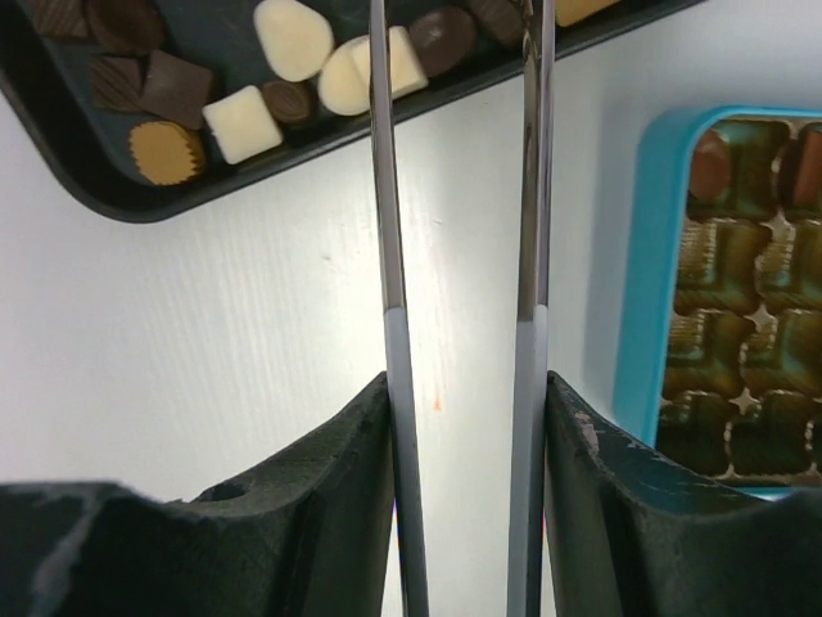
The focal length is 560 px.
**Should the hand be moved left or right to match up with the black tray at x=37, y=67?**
Left

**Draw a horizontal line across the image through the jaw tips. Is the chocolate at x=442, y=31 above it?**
Yes

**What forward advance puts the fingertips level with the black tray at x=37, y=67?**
16.5 cm

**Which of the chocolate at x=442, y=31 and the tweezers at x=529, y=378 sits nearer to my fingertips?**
The tweezers

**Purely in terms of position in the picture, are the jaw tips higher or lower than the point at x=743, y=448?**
Higher

